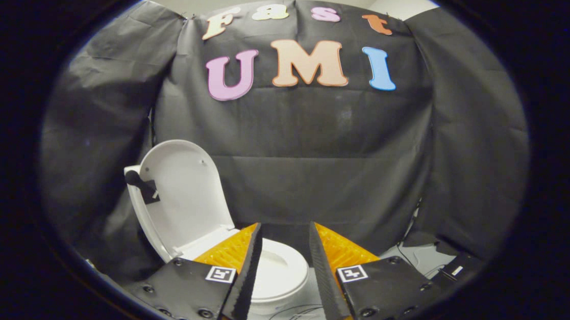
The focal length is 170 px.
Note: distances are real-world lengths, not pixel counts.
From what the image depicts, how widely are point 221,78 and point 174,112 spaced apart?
1.111ft

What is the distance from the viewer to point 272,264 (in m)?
0.426

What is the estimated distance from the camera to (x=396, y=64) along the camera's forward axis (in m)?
0.587

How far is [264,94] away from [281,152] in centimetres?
31.1

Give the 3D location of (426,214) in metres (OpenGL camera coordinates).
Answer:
(0.762, -0.337, -0.611)

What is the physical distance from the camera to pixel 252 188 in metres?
0.771

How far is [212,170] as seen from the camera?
23.25 inches

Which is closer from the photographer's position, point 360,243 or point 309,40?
point 309,40

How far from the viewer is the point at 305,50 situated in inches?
23.94

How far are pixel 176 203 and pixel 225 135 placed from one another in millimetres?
446

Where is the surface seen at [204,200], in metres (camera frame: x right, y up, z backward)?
(-0.296, -0.171, -0.551)

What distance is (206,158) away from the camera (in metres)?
0.570

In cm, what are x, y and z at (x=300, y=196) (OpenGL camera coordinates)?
(7.0, -19.3, -75.1)

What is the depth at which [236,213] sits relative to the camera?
793mm

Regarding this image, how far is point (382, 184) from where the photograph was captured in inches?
27.52

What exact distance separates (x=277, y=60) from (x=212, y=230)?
2.854 ft

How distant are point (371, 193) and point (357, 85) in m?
0.584

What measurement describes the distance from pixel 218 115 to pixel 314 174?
22.03 inches

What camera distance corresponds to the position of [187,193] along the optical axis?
48.2 centimetres
